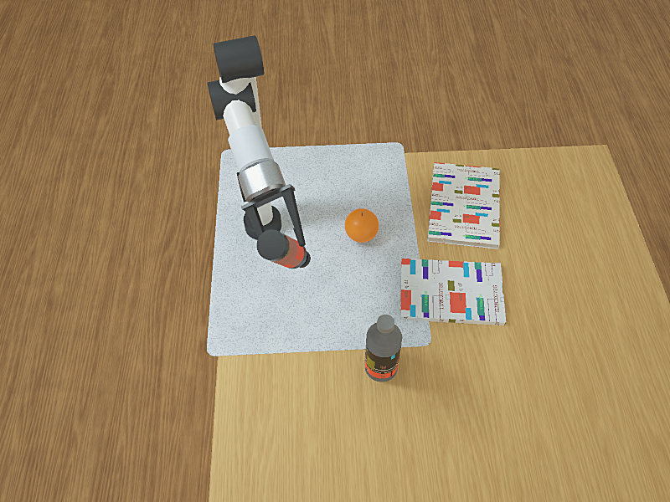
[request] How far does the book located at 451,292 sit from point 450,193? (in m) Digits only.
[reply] 0.26
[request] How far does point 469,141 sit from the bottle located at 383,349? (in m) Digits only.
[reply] 1.49
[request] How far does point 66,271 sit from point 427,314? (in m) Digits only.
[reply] 1.33
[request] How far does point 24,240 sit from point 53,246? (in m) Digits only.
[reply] 0.10
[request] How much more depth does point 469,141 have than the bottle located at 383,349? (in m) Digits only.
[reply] 1.31
